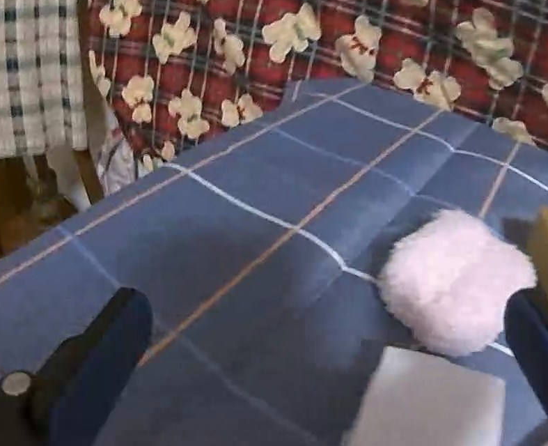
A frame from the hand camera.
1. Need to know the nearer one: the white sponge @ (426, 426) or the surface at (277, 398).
The white sponge @ (426, 426).
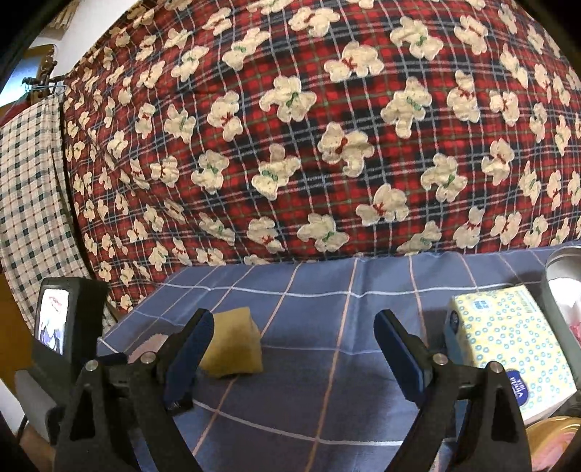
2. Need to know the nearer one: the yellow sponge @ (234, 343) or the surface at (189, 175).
The yellow sponge @ (234, 343).
